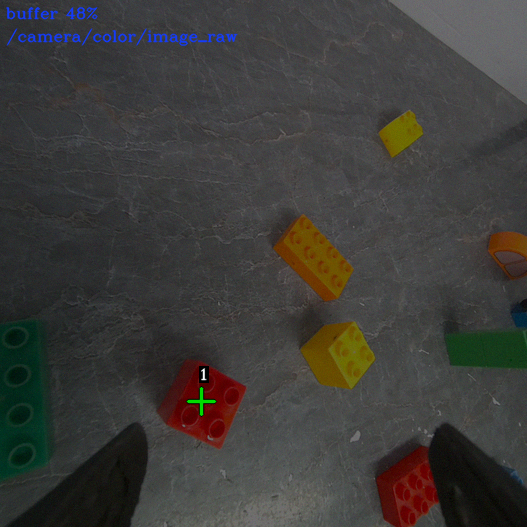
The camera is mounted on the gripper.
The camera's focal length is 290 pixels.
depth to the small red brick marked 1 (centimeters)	15.2
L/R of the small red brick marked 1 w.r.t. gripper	left
